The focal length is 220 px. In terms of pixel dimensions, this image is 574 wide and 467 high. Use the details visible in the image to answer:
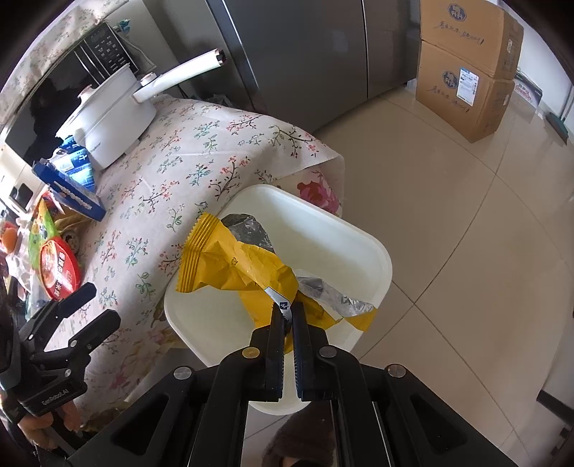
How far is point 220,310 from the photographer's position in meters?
0.28

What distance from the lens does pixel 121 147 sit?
0.33m

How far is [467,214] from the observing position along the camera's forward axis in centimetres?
46.1

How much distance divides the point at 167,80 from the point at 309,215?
380 mm

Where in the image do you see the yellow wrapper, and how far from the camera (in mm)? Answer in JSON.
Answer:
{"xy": [233, 266], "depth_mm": 112}

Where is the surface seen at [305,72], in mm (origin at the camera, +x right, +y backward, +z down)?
(43, -417, -450)

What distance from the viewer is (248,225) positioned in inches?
4.77

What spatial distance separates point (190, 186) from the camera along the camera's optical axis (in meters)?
0.25

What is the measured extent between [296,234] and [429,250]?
36.3cm

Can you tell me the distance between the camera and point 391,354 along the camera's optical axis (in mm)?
400

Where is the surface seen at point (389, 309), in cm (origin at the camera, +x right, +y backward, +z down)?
(21.9, -43.5, 12.4)

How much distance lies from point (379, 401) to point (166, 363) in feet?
1.94

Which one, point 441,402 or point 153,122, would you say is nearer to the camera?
point 441,402

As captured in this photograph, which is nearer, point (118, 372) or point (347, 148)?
point (118, 372)

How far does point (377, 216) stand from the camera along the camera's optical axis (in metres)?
0.51

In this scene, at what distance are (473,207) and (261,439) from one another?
2.718 ft

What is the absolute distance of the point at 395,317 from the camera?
0.43 meters

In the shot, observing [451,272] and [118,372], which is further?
[451,272]
